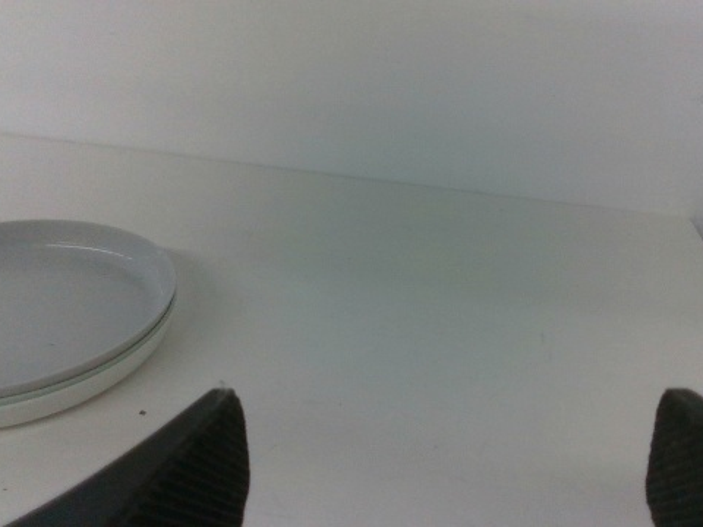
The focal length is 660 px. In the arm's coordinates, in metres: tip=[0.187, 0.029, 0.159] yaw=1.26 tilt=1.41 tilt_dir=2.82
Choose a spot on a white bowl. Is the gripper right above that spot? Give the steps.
White bowl: pixel (49, 406)
Where the gripper would land: below the picture
Gap right in the picture: about -0.172 m
Gap up in the picture: about 0.162 m
Picture right, in the arm's axes = (cos(yaw), sin(yaw)) = (cos(1.26), sin(1.26)) = (0.306, 0.952)
Picture up, in the arm's axes = (-sin(yaw), cos(yaw)) = (-0.952, 0.306)
Move = gap right * picture right + gap up * picture up = -0.172 * (0.306, 0.952) + 0.162 * (-0.952, 0.306) = (-0.207, -0.114) m
Goal = tip + move = (0.187, 0.029) + (-0.207, -0.114) = (-0.020, -0.085) m
Distance to move = sqrt((-0.207)^2 + (-0.114)^2) = 0.236 m
Lined up (within 0.02 m)? 0.236 >= 0.02, so no
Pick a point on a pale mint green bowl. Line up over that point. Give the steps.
Pale mint green bowl: pixel (114, 372)
Where the gripper would land: below the picture
Gap right in the picture: about -0.150 m
Gap up in the picture: about 0.190 m
Picture right, in the arm's axes = (cos(yaw), sin(yaw)) = (cos(1.26), sin(1.26)) = (0.306, 0.952)
Picture up, in the arm's axes = (-sin(yaw), cos(yaw)) = (-0.952, 0.306)
Move = gap right * picture right + gap up * picture up = -0.150 * (0.306, 0.952) + 0.190 * (-0.952, 0.306) = (-0.227, -0.085) m
Goal = tip + move = (0.187, 0.029) + (-0.227, -0.085) = (-0.040, -0.056) m
Distance to move = sqrt((-0.227)^2 + (-0.085)^2) = 0.242 m
Already lined up (within 0.02 m)? 0.242 >= 0.02, so no
